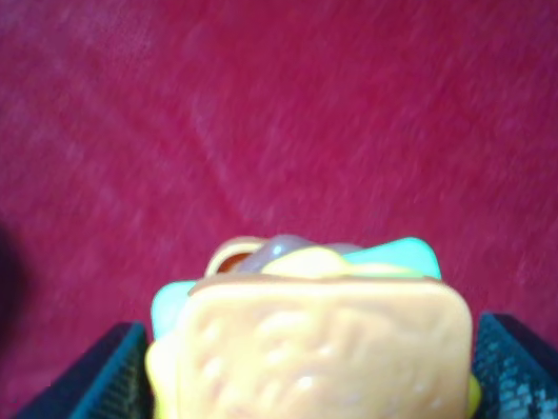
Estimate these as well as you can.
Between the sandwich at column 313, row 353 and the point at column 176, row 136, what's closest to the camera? The sandwich at column 313, row 353
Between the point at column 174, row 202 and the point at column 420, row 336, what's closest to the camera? The point at column 420, row 336
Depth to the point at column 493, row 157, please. ~9.1 inches
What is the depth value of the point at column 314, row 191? ~9.0 inches
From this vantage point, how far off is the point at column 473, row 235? ~9.2 inches
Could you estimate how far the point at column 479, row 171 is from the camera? ~9.1 inches
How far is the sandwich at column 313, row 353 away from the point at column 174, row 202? ~5.4 inches
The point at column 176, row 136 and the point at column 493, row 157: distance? ~4.5 inches
